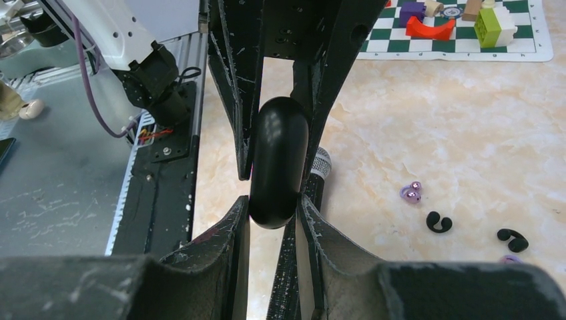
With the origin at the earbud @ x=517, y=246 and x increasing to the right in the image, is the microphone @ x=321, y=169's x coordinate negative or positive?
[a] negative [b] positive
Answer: [a] negative
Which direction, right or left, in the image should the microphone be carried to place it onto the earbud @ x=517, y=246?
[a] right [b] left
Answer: [a] right
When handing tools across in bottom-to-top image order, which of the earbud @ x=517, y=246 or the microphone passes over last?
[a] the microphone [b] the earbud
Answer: [a] the microphone
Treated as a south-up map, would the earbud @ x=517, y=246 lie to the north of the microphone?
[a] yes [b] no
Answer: [a] yes
